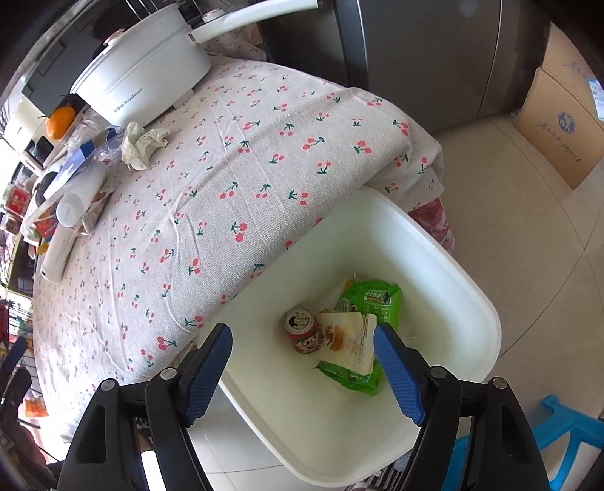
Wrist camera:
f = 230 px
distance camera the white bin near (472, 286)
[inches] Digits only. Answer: 6.1
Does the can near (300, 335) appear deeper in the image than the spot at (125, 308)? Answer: Yes
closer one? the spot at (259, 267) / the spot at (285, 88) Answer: spot at (259, 267)
